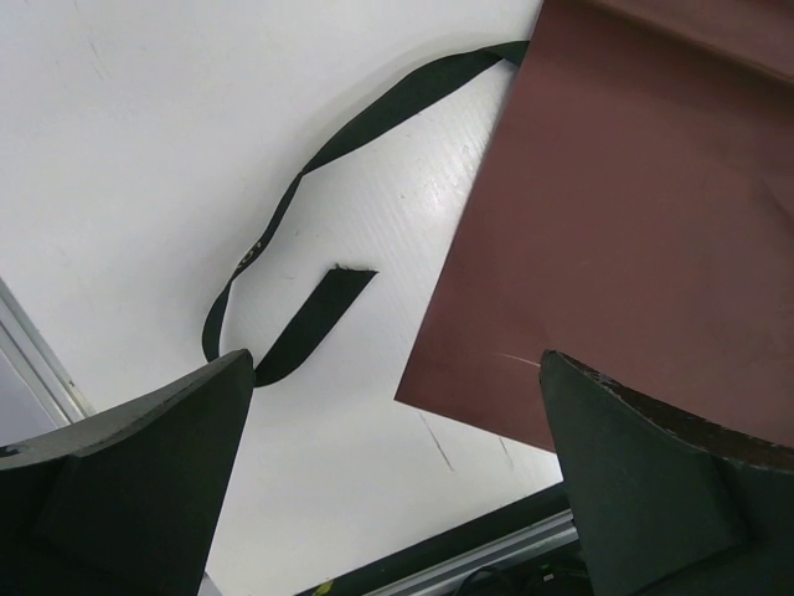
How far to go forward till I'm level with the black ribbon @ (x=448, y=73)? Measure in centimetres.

19.9 cm

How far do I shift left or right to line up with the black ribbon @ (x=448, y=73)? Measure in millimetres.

Right by 41 mm

